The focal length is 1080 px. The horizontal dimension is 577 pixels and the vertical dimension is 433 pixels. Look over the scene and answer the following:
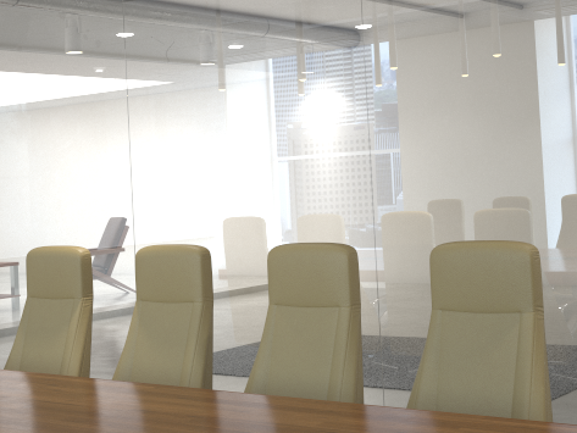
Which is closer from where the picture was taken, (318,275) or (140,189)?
(318,275)

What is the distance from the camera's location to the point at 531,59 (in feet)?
18.9

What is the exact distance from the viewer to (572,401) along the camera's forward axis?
226 inches

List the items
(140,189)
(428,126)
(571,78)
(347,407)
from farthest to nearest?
(140,189)
(428,126)
(571,78)
(347,407)

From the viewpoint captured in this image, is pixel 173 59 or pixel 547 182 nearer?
pixel 547 182

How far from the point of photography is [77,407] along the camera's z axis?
3.92m

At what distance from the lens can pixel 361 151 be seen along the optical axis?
6.43 metres

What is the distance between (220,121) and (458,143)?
1759mm

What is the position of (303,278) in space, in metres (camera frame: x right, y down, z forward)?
(0.06, 0.26, 4.52)

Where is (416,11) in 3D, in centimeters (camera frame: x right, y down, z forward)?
(74, -118, 615)

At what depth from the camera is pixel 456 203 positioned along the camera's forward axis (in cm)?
607

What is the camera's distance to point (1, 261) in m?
8.52

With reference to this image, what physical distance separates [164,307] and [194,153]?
7.80ft

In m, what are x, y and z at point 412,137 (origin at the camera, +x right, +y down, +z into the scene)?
(0.72, -0.46, 6.22)

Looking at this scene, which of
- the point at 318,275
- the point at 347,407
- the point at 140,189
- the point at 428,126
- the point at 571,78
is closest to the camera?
the point at 347,407

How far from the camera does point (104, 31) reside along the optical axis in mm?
7700

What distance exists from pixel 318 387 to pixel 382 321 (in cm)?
206

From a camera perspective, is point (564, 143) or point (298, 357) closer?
point (298, 357)

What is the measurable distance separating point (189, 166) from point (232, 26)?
39.1 inches

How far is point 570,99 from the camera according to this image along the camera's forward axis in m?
5.63

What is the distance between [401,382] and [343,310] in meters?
2.07

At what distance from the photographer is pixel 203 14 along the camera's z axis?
23.4ft

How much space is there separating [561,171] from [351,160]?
132cm
